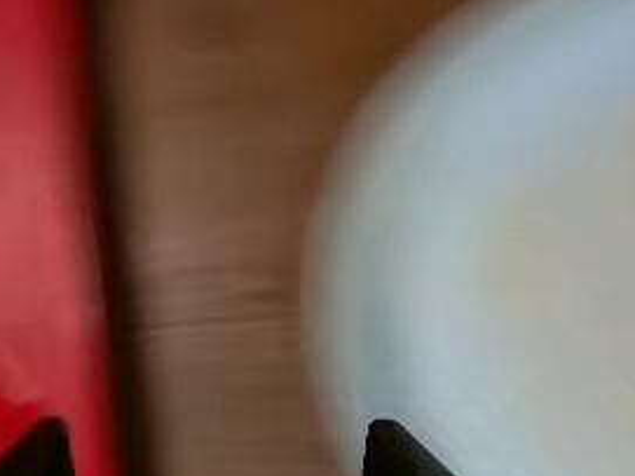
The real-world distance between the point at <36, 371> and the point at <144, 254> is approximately 6.2 cm.
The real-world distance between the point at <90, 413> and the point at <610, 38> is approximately 20.0 cm.
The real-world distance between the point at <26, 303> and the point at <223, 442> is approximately 9.0 cm.
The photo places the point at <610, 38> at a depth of 20.5 cm.
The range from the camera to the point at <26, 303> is 27.3 cm.
